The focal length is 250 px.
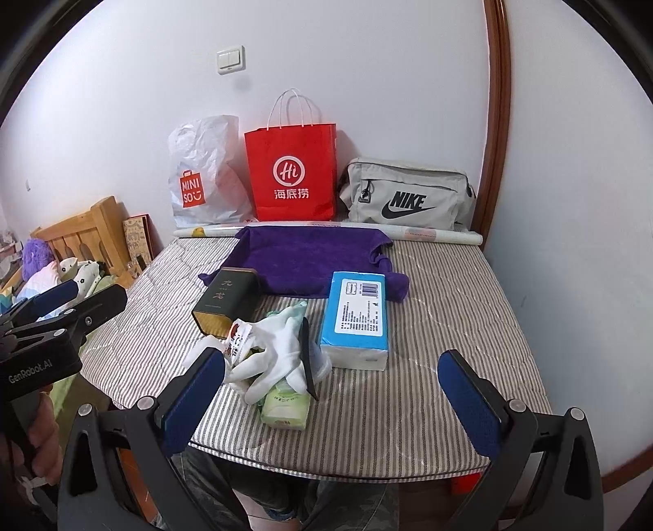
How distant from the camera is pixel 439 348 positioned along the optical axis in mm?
367

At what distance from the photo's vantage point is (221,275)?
425 mm

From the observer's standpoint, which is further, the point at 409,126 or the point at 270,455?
the point at 409,126

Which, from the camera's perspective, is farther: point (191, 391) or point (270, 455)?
point (270, 455)

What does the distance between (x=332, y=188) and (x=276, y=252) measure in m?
0.228

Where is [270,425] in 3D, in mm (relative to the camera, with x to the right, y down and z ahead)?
(-75, 180, 264)

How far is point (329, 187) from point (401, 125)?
0.294 metres

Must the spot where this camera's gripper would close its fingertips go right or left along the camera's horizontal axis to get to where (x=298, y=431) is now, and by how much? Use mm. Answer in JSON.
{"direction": "left", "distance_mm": 43}

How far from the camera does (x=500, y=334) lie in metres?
0.381

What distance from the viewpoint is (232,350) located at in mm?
316

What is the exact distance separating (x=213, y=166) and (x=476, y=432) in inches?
27.83

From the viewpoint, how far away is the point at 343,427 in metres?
0.280

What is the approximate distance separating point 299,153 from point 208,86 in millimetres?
412

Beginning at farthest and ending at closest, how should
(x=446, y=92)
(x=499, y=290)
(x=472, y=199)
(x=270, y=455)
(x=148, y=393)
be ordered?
(x=472, y=199) > (x=446, y=92) > (x=499, y=290) > (x=148, y=393) > (x=270, y=455)

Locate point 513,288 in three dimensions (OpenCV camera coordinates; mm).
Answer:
(528, 29, 592)

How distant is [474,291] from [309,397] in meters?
0.399

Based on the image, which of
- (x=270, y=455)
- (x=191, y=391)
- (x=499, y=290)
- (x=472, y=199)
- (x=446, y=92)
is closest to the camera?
(x=191, y=391)

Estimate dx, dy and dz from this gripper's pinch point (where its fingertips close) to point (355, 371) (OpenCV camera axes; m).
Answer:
(0.033, 0.098, 0.216)

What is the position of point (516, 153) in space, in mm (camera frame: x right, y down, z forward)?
(530, -358, 508)

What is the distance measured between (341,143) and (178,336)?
65.3cm

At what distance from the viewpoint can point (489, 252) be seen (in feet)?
2.390

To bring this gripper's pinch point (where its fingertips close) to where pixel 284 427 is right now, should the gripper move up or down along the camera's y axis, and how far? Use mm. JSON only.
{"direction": "down", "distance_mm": 148}

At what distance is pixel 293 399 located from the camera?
28.6 centimetres

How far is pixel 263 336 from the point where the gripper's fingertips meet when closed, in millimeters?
221

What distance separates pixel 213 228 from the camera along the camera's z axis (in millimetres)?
644

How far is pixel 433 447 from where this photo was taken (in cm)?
24.7

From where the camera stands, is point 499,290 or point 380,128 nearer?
point 499,290
